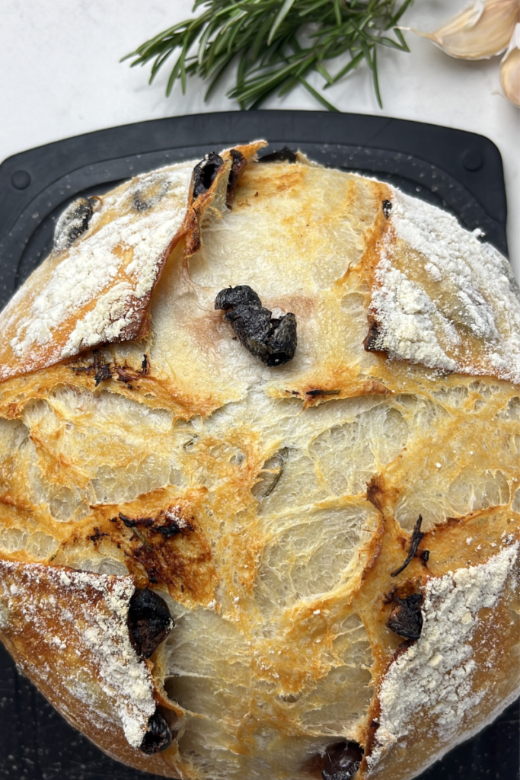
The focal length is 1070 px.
How far should the jaws open to grab the black kalamata olive at pixel 258,325 (cm)? Format: JSON
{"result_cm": 1.8}

I'd like the real length of the black kalamata olive at pixel 258,325, please. Answer in cm. Format: JSON
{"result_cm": 3.1}

